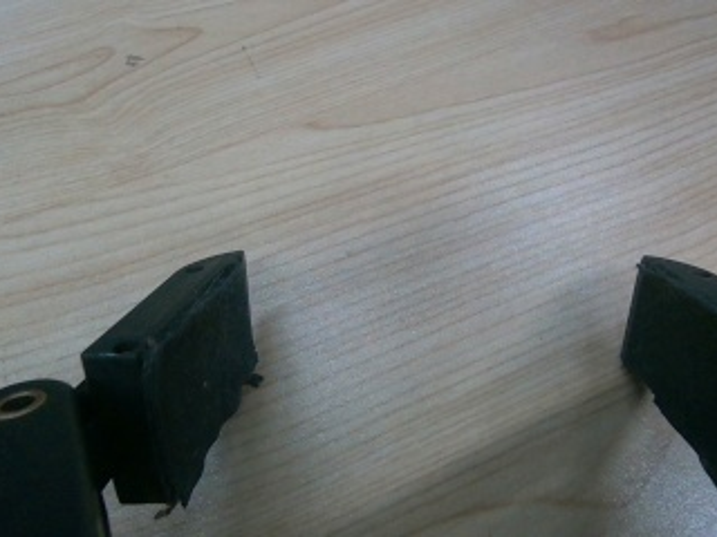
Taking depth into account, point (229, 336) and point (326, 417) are 0.033m apart.
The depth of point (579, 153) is 0.130m.
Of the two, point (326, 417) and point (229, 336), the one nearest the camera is point (229, 336).
